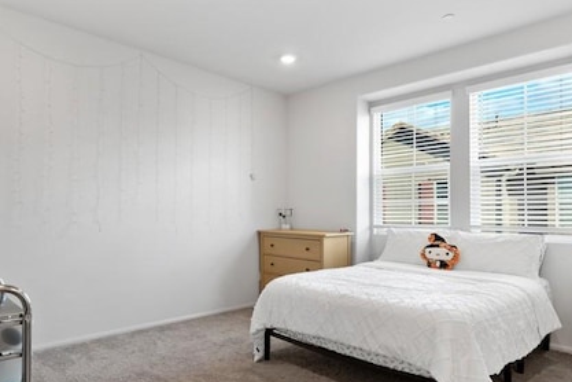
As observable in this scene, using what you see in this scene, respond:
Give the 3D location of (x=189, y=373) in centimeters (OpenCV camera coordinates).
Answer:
(-65, 122, 266)

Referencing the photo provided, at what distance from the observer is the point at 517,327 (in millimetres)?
2460

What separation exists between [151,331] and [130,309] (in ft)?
0.90

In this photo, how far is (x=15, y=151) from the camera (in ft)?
9.85

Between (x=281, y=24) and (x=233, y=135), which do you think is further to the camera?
(x=233, y=135)

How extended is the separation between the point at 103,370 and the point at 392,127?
366 cm

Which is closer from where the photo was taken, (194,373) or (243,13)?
(194,373)

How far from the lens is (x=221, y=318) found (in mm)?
4123

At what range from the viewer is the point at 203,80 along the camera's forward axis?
4.35m

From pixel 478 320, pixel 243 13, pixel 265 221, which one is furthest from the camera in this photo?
pixel 265 221

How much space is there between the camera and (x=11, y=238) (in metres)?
2.94

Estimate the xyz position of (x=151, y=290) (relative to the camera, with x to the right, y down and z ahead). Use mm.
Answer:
(-1273, 941, 3769)

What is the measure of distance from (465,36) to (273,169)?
2.45m

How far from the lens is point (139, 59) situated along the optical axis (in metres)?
3.78

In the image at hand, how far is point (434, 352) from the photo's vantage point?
203 cm

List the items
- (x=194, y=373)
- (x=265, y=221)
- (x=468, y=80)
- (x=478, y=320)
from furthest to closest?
1. (x=265, y=221)
2. (x=468, y=80)
3. (x=194, y=373)
4. (x=478, y=320)

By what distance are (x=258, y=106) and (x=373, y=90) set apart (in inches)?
52.8

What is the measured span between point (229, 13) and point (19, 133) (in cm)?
182

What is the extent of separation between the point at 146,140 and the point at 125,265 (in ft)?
3.81

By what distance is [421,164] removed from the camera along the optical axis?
4.35 metres

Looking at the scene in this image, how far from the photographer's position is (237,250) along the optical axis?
4.62 m

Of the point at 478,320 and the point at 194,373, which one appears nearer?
the point at 478,320

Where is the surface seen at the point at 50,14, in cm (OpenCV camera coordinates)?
(-180, -134, 313)
